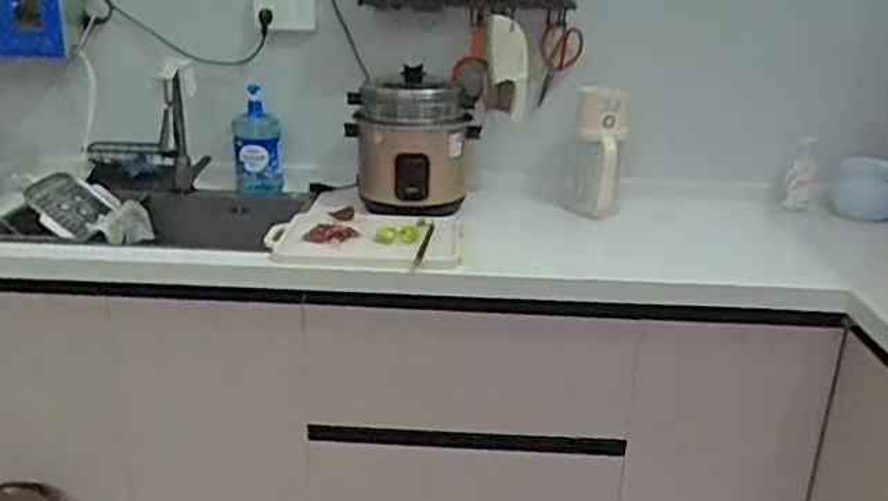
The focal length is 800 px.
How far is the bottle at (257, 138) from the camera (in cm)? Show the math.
Edges: (255, 82), (258, 194)
Actual size ≈ 26.3 cm
Apparent size = √((258 - 255)² + (194 - 82)²) = 112 px
Depth = focal length × actual size / apparent size = 800 × 26.3 / 112 = 187.9 cm
